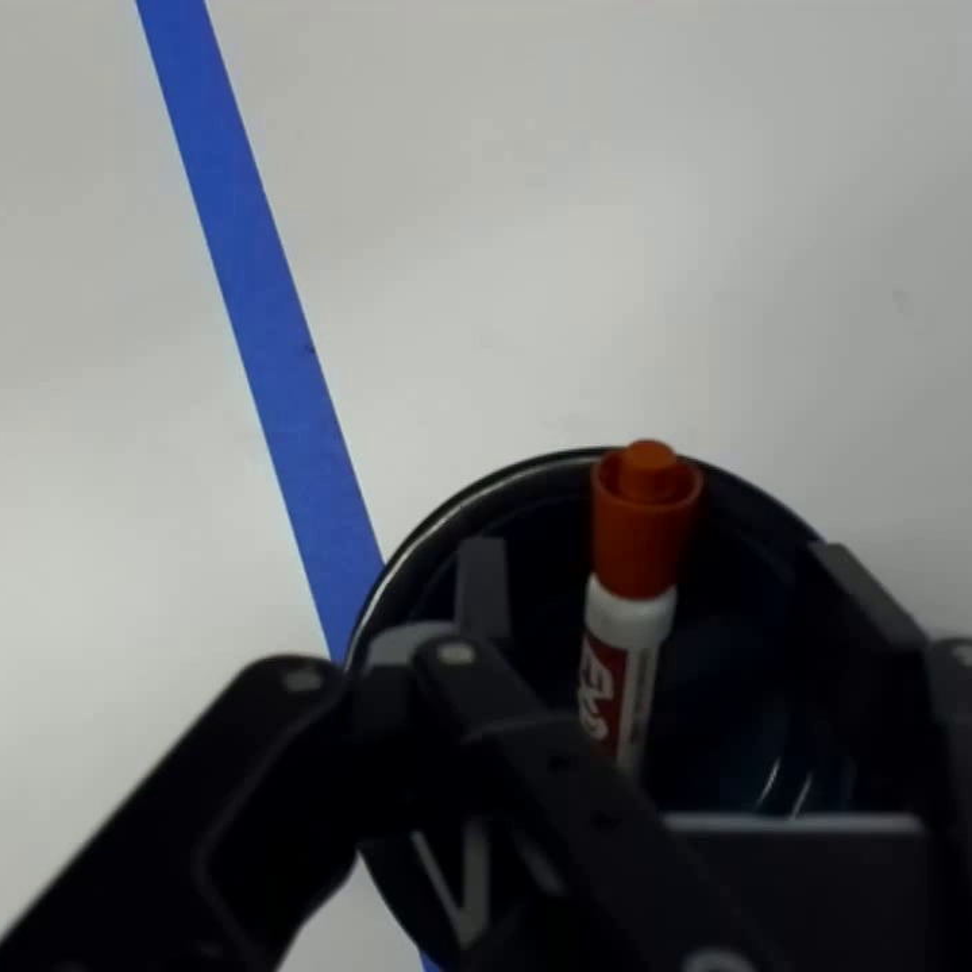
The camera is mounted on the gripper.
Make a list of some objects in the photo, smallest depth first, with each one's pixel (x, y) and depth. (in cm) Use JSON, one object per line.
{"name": "orange dry-erase marker", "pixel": [644, 497], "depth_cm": 17.1}
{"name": "black cup", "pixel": [726, 733], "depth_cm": 20.3}
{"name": "blue tape strip", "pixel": [338, 548], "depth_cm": 29.7}

